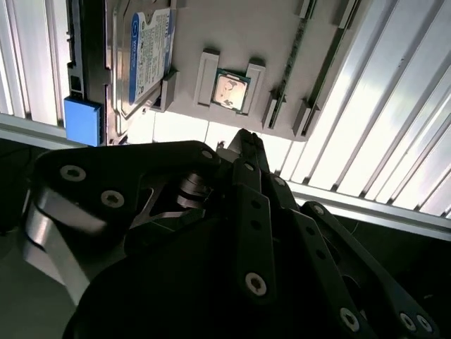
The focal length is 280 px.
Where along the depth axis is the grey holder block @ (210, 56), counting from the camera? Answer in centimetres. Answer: 27.2 centimetres.
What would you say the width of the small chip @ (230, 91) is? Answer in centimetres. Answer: 3.3 centimetres.
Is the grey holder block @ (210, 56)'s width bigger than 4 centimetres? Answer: No.
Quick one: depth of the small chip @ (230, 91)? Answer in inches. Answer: 11.5 inches.
